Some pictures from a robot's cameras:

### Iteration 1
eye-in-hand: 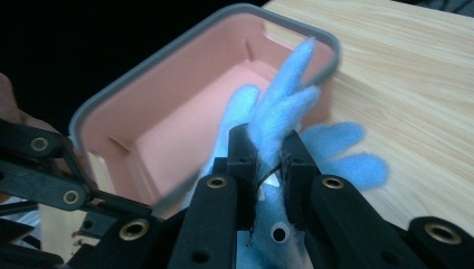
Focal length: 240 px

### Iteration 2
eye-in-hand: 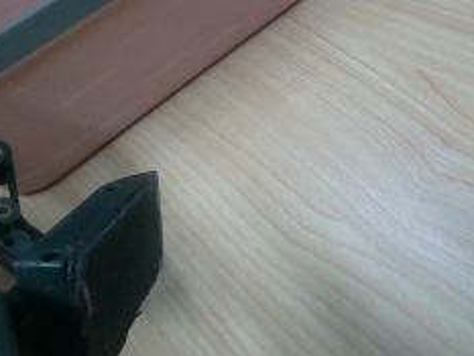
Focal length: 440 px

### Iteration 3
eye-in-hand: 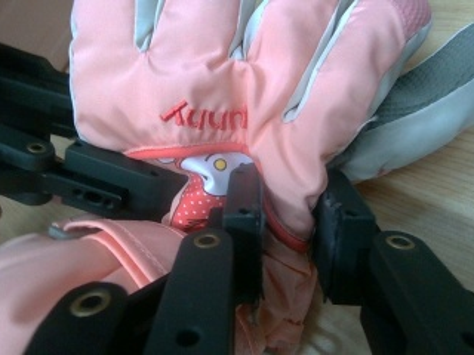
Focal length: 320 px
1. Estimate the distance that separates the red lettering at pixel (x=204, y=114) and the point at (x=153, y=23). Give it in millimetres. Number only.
28
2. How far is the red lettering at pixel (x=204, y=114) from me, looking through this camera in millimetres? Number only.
95
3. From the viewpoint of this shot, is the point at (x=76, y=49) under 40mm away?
No.
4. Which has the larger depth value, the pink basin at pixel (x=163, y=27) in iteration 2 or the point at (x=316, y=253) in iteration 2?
pink basin at pixel (x=163, y=27) in iteration 2
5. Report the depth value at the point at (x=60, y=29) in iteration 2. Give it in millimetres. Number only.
220
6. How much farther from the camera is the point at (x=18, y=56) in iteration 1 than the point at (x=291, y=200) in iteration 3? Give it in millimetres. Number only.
313
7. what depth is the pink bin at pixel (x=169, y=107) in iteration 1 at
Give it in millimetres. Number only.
355
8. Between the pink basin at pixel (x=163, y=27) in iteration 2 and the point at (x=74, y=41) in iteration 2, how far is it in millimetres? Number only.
50
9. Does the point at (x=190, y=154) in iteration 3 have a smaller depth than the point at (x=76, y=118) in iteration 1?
Yes.
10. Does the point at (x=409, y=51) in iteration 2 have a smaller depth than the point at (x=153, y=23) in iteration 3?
No.
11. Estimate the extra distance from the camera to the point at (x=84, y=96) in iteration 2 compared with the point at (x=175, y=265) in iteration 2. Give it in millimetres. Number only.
37
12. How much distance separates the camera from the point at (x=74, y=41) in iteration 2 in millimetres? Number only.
229
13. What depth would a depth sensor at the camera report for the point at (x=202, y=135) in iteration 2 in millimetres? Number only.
258
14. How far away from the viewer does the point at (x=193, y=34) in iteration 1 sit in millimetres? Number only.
322
